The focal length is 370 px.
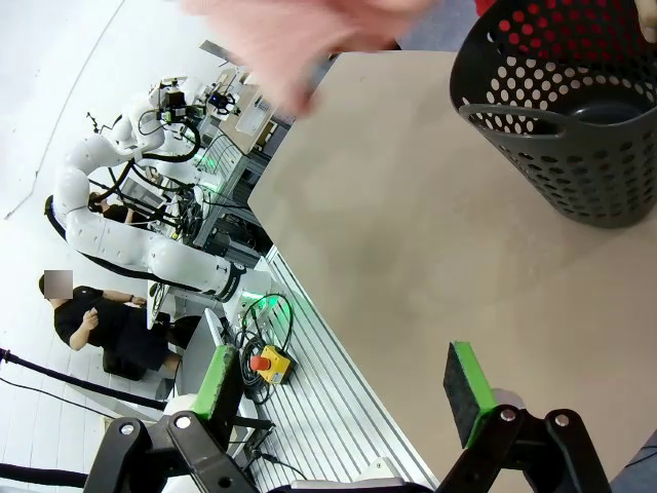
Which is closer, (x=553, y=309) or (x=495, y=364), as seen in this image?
(x=553, y=309)

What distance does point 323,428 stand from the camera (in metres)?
0.773

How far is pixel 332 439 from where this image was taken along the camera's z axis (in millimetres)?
740

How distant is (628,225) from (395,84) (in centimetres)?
62.1

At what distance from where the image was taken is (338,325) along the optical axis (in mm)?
652

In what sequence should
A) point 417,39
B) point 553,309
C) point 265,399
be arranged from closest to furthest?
point 553,309, point 265,399, point 417,39

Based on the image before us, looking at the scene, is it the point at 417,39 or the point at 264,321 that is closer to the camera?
the point at 264,321

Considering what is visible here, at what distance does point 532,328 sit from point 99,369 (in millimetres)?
2955

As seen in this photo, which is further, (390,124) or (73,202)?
(73,202)

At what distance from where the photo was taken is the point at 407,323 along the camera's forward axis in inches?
21.17

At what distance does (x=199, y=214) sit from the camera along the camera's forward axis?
1830 mm

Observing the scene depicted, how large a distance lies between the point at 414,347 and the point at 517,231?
217 millimetres

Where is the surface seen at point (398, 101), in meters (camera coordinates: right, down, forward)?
(0.152, -0.333, 0.763)

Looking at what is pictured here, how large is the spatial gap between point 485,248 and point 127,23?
11.760 ft

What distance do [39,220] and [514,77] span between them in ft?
12.926

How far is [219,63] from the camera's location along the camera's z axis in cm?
307.2

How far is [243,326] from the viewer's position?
1.154 meters

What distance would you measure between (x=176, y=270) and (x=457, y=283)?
77.7 cm

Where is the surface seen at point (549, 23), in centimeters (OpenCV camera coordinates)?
(26.3, -27.4, 32.7)

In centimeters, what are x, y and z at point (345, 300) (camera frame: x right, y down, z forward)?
(2.8, 8.6, 66.3)

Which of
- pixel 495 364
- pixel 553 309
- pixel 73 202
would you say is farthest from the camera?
pixel 73 202

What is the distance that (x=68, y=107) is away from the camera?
271.4 centimetres

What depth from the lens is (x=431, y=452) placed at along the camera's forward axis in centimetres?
42.1
